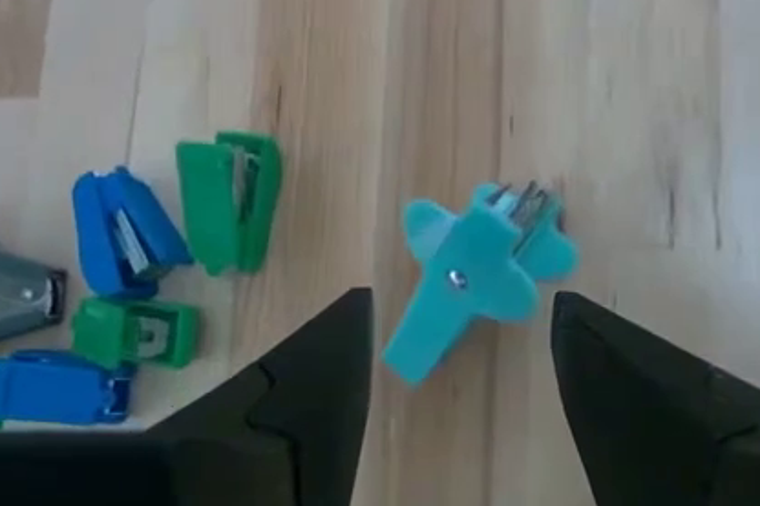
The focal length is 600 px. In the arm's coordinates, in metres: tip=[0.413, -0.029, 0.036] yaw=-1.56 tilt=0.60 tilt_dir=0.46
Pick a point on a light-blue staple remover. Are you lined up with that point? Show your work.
Light-blue staple remover: pixel (466, 274)
Where the gripper would land if it went straight down: (479, 313)
Gap right in the image ≈ -0.002 m
Gap up in the image ≈ 0.008 m
Image right, in the arm's axes = (cos(yaw), sin(yaw)) = (cos(-1.56), sin(-1.56)) = (0.011, -1.000)
Image up, in the arm's axes = (-sin(yaw), cos(yaw)) = (1.000, 0.011)
Move = gap right × image right + gap up × image up = -0.002 × (0.011, -1.000) + 0.008 × (1.000, 0.011) = (0.008, 0.002) m
New position = tip + move = (0.413, -0.029) + (0.008, 0.002) = (0.421, -0.027) m
Length of the move = √(0.008² + 0.002²) = 0.008 m
Lined up (within 0.02 m)? 0.008 < 0.02, so yes
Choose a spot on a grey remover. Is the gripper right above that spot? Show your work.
Grey remover: pixel (13, 293)
Where the gripper would land if it went straight down: (479, 313)
Gap right in the image ≈ -0.151 m
Gap up in the image ≈ 0.006 m
Image right, in the arm's axes = (cos(yaw), sin(yaw)) = (cos(-1.56), sin(-1.56)) = (0.011, -1.000)
Image up, in the arm's axes = (-sin(yaw), cos(yaw)) = (1.000, 0.011)
Move = gap right × image right + gap up × image up = -0.151 × (0.011, -1.000) + 0.006 × (1.000, 0.011) = (0.004, 0.151) m
New position = tip + move = (0.413, -0.029) + (0.004, 0.151) = (0.417, 0.122) m
Length of the move = √(0.004² + 0.151²) = 0.151 m
Lined up (within 0.02 m)? 0.151 ≥ 0.02, so no
